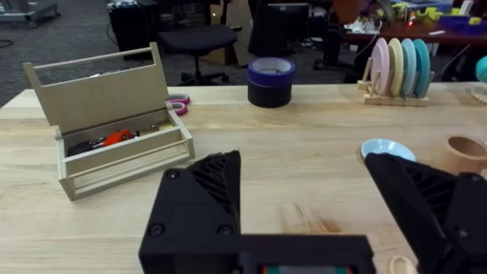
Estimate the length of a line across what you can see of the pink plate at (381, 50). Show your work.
Physical span ≈ 10.7 cm
Opposite edges: (377, 92), (383, 38)
Span in the image = √((383 - 377)² + (92 - 38)²) = 54 px
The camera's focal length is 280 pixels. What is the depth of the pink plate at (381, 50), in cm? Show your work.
Depth = focal length × physical span / span in the image = 280 × 10.7 / 54 = 55.5 cm
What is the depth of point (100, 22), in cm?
446.4
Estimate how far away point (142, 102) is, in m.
0.48
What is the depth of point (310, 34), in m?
3.38
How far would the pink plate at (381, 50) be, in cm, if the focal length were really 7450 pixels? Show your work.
Depth = focal length × physical span / span in the image = 7450 × 10.7 / 54 = 1476.2 cm
